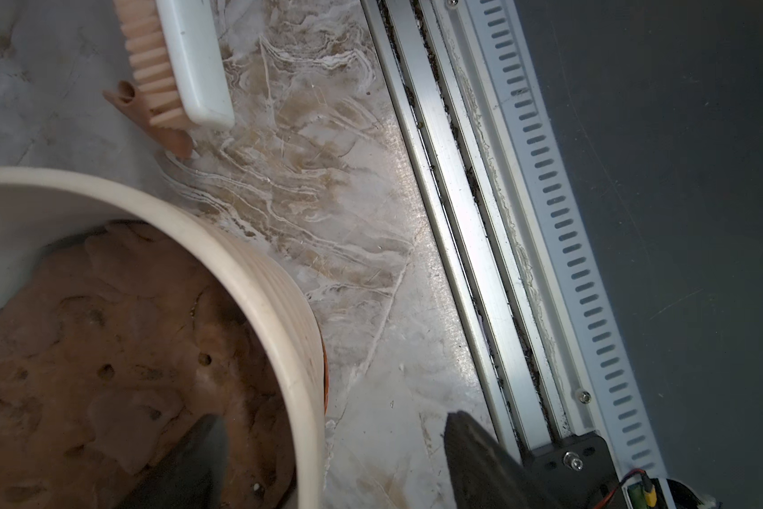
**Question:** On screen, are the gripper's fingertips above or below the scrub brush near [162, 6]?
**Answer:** Below.

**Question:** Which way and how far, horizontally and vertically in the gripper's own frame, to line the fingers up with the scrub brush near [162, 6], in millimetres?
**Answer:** Left: 68 mm, up: 116 mm.

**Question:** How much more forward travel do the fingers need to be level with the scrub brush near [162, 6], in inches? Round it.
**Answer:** 3 in.

